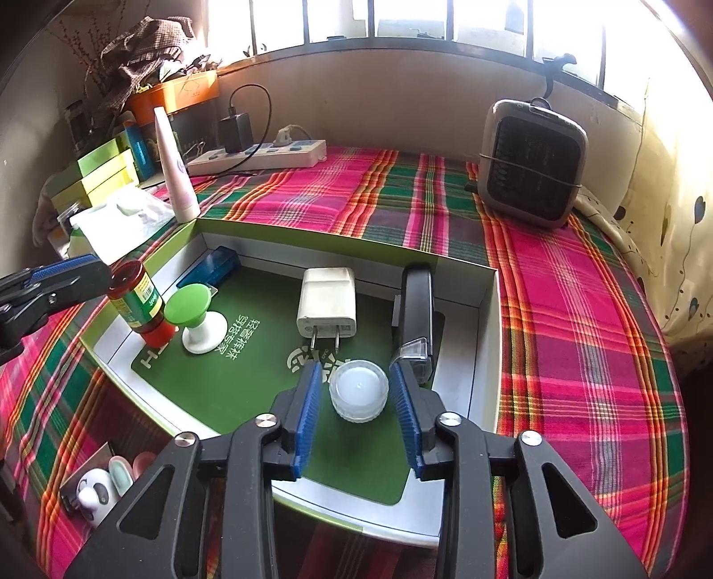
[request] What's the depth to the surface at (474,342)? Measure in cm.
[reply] 15.5
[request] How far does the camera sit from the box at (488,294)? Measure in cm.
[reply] 15.3
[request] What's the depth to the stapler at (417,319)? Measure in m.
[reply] 0.135
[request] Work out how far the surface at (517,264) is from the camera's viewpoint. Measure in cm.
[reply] 20.8
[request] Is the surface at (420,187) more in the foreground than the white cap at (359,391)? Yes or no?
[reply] No
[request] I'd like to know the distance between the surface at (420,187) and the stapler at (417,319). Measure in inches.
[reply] 9.3
